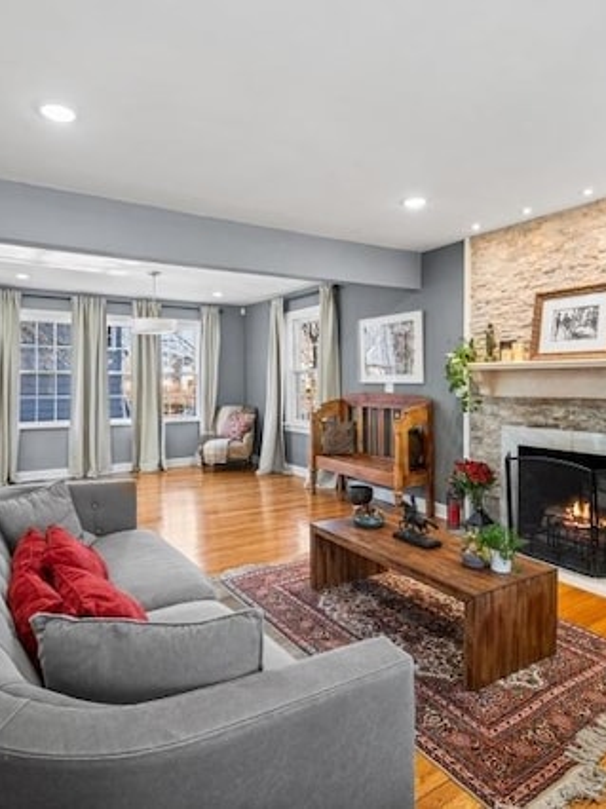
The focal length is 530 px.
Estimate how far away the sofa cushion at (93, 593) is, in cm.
151.8
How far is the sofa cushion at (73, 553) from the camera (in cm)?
187.8
